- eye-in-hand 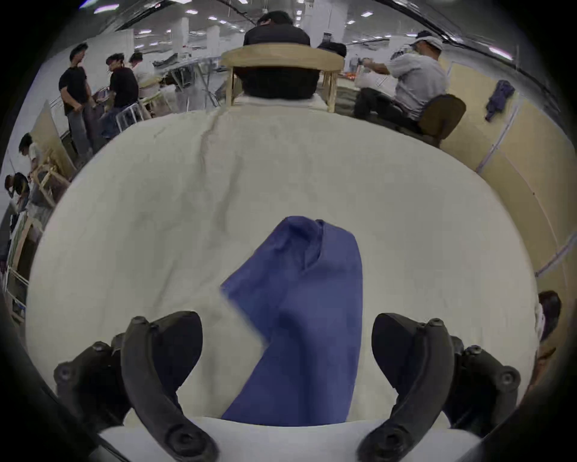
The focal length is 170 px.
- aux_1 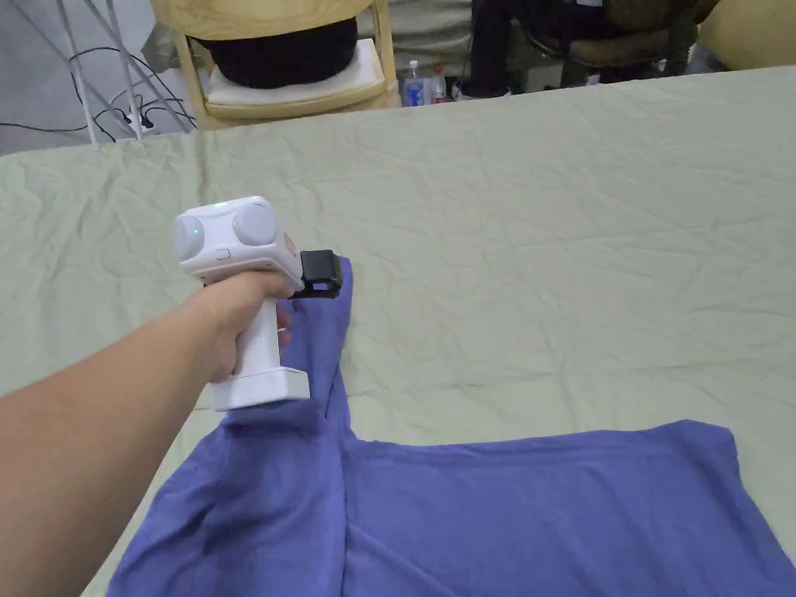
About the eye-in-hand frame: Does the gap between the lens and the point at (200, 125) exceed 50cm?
no

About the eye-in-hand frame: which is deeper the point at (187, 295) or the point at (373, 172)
the point at (373, 172)

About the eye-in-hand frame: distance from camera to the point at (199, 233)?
approx. 17.3cm

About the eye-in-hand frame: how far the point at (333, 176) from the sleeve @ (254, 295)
approx. 20.4cm

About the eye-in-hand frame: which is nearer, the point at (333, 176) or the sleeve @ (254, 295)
the sleeve @ (254, 295)

